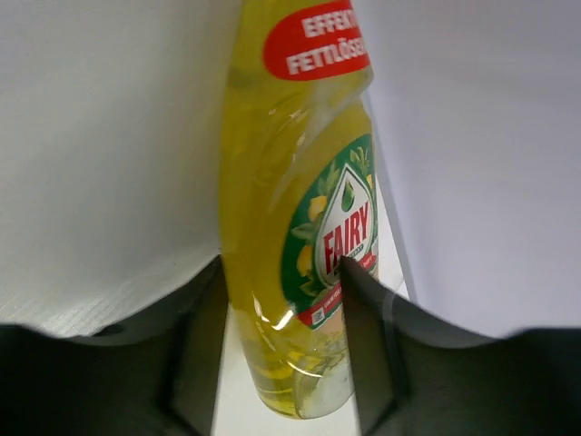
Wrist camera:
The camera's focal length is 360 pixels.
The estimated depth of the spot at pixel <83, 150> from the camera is 11.2 cm.
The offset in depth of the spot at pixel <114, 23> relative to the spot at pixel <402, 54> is -6.9 cm.
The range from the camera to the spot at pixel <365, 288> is 10.9 cm.
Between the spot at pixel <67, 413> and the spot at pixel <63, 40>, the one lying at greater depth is the spot at pixel <63, 40>.
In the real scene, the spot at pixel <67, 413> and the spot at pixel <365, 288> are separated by 8.2 cm, point to point.
